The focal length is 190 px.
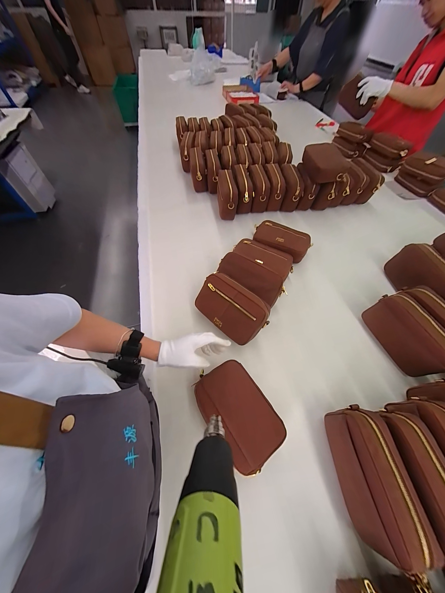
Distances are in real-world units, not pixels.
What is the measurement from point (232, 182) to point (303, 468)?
2.835ft

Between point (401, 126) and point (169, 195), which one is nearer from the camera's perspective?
point (169, 195)

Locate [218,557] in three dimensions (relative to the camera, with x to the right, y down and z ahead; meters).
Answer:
(-0.004, 0.214, 0.156)

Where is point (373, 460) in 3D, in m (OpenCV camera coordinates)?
(0.249, 0.271, 0.314)

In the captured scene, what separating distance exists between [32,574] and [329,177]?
1.00 m

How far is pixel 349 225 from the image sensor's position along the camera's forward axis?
799mm

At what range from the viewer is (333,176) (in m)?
0.71

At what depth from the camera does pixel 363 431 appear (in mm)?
336

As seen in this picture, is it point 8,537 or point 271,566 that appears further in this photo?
point 271,566

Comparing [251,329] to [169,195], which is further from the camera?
[169,195]

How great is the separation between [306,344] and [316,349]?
31 millimetres

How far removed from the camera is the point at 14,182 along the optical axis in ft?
4.86

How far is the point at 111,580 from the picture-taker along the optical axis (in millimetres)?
157

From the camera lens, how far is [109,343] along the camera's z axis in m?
0.38

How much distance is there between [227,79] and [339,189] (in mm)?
2205

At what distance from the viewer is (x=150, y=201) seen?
0.88 m

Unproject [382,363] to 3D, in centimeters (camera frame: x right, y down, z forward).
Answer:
(43.5, 18.2, 52.0)

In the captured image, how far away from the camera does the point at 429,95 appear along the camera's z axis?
890 millimetres

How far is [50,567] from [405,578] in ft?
1.74

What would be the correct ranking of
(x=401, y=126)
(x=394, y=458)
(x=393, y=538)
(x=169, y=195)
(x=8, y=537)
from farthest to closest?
1. (x=401, y=126)
2. (x=169, y=195)
3. (x=394, y=458)
4. (x=393, y=538)
5. (x=8, y=537)

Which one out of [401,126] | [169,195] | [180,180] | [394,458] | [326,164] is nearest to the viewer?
[394,458]

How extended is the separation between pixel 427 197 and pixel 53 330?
142.3cm

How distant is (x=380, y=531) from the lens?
0.28 metres
